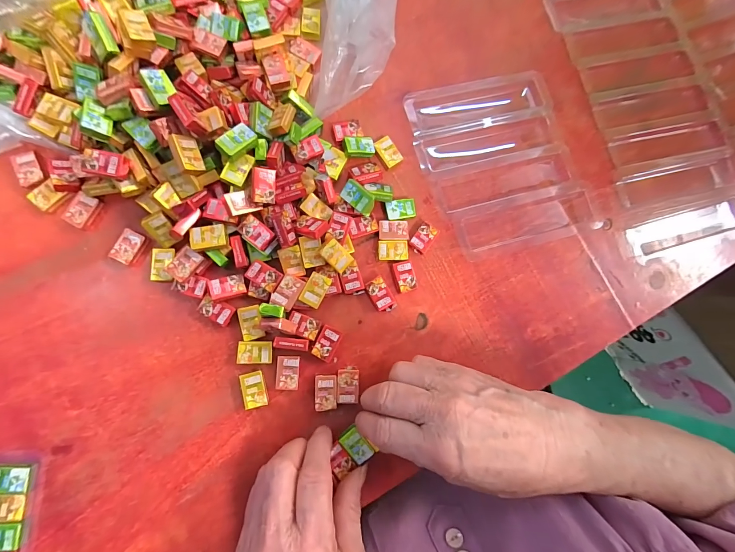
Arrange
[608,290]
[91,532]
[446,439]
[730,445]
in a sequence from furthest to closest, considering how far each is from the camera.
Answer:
[730,445]
[608,290]
[91,532]
[446,439]

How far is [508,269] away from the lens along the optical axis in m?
0.29

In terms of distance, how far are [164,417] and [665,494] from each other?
0.36 metres

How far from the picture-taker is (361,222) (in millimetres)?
274

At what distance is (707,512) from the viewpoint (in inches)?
8.82

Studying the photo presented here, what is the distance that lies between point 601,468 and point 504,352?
99 millimetres

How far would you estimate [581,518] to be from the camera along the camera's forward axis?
214mm

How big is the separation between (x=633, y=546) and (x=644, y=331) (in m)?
0.86

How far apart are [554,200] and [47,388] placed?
436 mm

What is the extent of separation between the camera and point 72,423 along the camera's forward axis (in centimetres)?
23.6

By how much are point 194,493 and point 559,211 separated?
0.38 meters

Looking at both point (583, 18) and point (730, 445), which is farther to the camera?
point (730, 445)

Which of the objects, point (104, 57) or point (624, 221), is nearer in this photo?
point (104, 57)

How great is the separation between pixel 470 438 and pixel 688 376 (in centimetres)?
96.2

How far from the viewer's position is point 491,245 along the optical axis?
0.963 ft

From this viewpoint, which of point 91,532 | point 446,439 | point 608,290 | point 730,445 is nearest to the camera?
point 446,439

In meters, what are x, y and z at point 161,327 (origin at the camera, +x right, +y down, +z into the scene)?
(-0.158, 0.040, 0.251)

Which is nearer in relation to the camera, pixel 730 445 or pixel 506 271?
pixel 506 271

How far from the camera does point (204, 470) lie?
0.796 feet

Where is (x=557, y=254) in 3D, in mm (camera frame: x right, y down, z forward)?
(172, -19, 298)

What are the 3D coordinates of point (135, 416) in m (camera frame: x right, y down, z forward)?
(-0.171, 0.104, 0.243)

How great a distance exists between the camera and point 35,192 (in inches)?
9.72

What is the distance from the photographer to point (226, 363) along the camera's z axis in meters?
0.25
